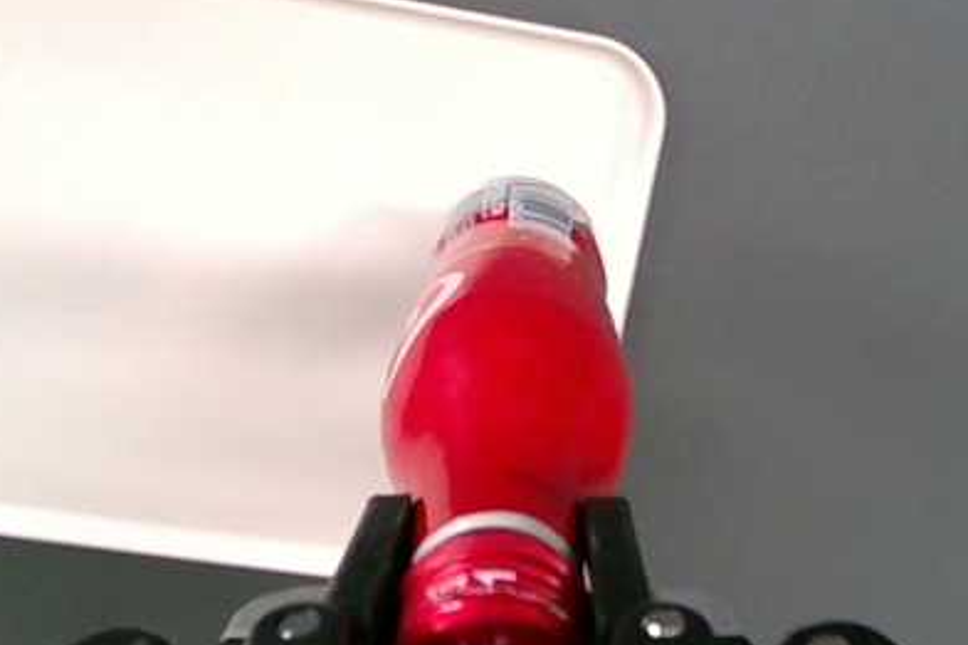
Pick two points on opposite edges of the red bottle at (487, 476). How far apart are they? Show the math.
Physical size: about 3.9 cm
Endpoints: (393, 476), (616, 476)
Size in the image = 616 - 393 = 223 px
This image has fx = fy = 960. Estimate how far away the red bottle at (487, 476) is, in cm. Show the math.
Distance = focal length * physical size / size in the image = 960 * 3.9 / 223 = 16.8 cm
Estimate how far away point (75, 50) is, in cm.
39.3
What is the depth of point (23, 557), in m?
0.436
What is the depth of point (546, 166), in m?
0.421
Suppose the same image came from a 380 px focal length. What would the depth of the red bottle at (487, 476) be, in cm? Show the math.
Distance = focal length * physical size / size in the image = 380 * 3.9 / 223 = 6.6 cm
